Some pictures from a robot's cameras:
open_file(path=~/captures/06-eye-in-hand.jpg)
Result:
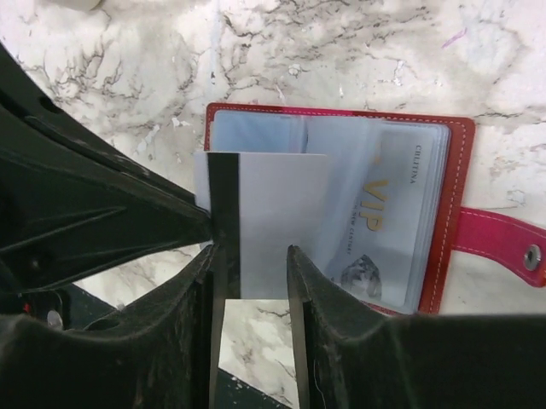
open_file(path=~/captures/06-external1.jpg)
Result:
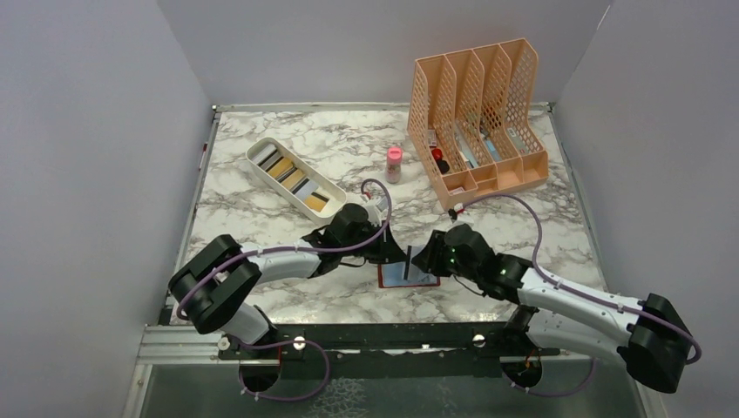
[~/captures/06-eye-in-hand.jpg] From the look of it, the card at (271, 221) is 15.5 cm from the camera.
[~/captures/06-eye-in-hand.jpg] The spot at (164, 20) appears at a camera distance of 26.0 cm.
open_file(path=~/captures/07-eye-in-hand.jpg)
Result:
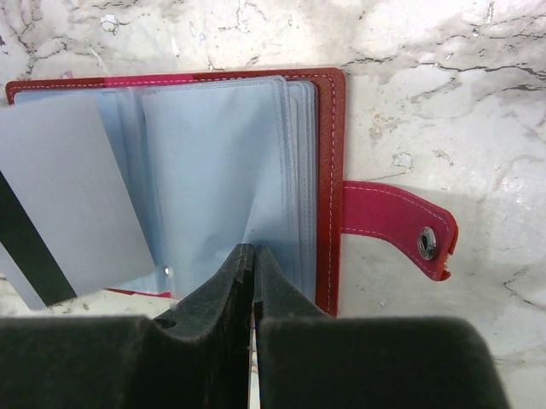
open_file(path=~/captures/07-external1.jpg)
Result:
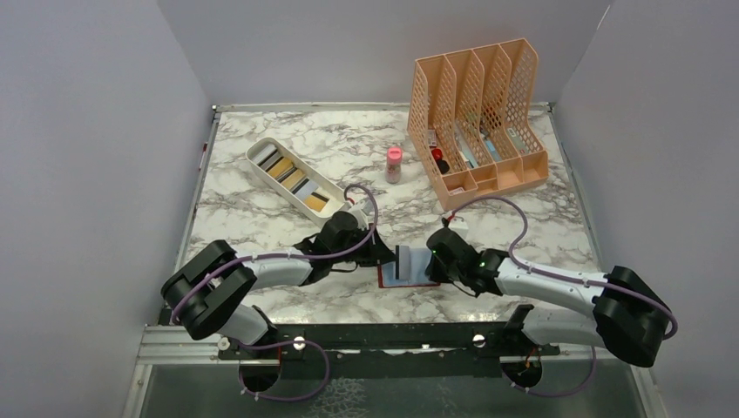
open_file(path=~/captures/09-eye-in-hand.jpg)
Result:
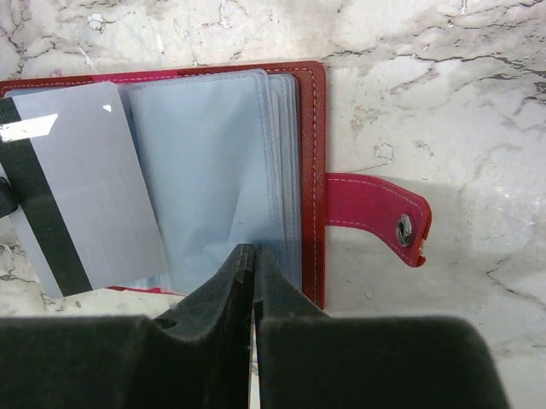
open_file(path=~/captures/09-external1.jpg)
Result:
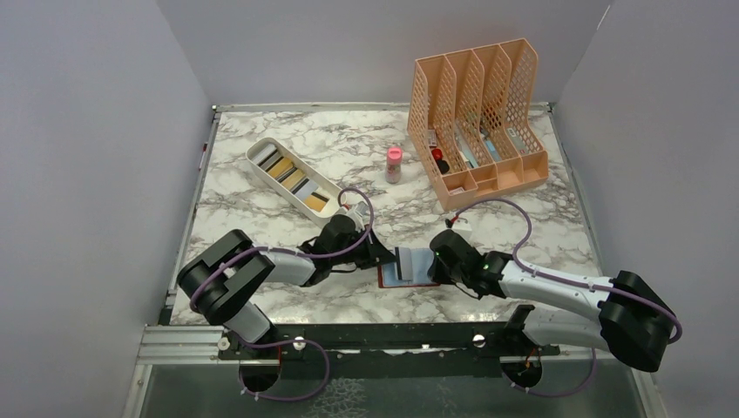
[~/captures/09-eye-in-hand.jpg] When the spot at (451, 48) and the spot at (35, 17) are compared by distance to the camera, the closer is the spot at (451, 48).
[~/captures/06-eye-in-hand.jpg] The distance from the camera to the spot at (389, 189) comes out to 18.4 cm.
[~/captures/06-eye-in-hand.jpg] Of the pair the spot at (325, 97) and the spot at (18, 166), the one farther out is the spot at (325, 97).
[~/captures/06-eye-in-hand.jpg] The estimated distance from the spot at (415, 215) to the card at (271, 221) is 7.3 cm.
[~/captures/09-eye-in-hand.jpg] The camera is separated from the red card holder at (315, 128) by 13.6 cm.
